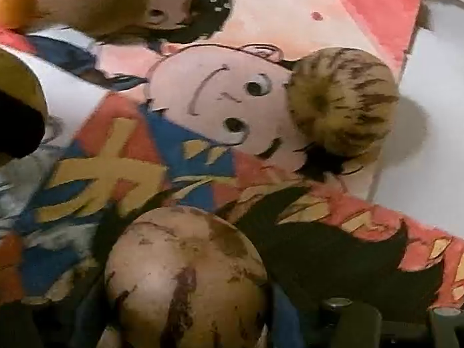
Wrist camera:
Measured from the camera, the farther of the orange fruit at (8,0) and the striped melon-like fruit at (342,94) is the orange fruit.
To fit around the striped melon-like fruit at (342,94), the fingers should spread 50 mm.
